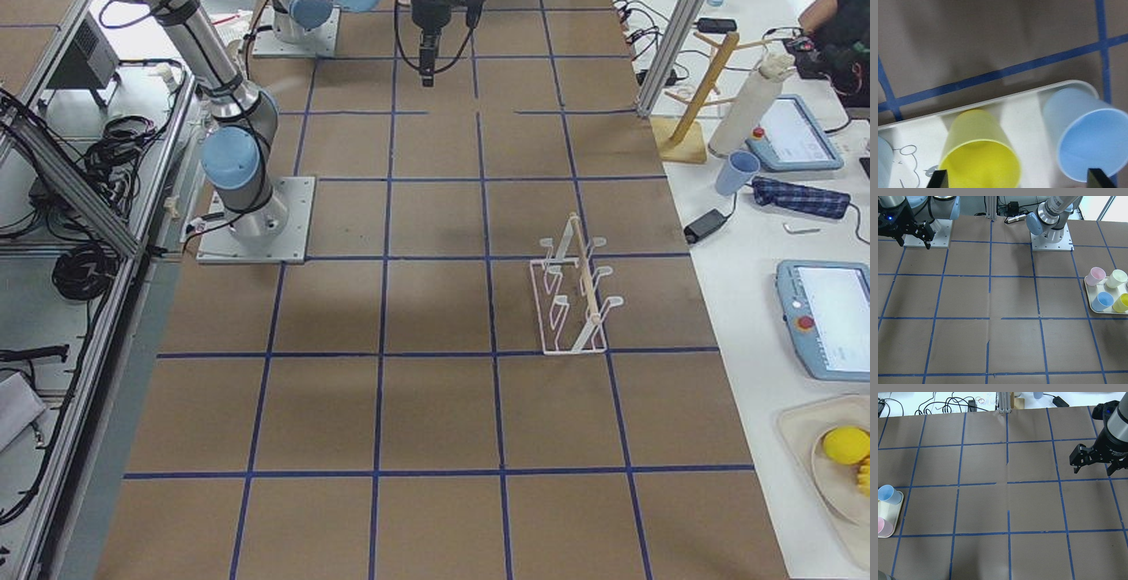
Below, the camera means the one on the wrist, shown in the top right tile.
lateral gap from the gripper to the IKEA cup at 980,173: 2.9 cm to the left
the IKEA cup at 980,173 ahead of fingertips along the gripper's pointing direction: 11.1 cm
